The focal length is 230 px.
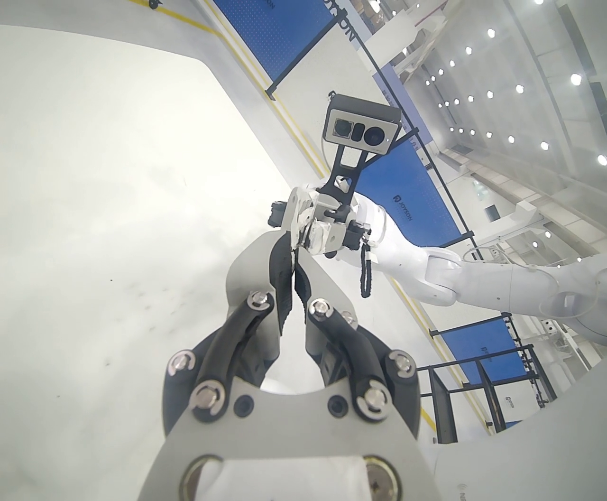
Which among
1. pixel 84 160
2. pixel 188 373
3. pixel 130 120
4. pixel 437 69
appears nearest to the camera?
pixel 188 373

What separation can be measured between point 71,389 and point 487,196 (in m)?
6.38

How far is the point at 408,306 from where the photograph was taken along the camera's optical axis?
343.4cm

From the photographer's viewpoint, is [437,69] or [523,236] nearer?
[523,236]

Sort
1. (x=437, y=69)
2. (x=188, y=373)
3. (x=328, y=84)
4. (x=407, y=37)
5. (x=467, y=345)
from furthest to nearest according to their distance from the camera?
1. (x=437, y=69)
2. (x=407, y=37)
3. (x=467, y=345)
4. (x=328, y=84)
5. (x=188, y=373)

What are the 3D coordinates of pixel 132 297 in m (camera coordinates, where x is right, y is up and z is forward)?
(-0.182, -0.052, 0.248)

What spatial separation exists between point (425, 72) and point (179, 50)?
5.73 m

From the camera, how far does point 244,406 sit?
6.2cm

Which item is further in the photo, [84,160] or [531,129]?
[531,129]

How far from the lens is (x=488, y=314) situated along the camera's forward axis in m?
3.19

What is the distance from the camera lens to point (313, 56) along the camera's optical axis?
240.8 centimetres

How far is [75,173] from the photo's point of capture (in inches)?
9.84

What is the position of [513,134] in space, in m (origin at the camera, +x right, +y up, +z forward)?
(4.669, 2.476, 4.459)

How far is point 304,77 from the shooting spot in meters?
2.54

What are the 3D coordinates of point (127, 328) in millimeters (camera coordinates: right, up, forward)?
(-177, -82, 233)

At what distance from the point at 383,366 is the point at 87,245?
302 millimetres

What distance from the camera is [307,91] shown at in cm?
260.3

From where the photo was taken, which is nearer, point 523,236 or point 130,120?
point 130,120

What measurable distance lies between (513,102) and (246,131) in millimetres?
6210

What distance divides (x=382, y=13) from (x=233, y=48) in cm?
333.0

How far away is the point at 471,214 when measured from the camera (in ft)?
15.20

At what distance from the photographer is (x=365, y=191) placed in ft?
9.74

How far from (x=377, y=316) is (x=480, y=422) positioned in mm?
3979
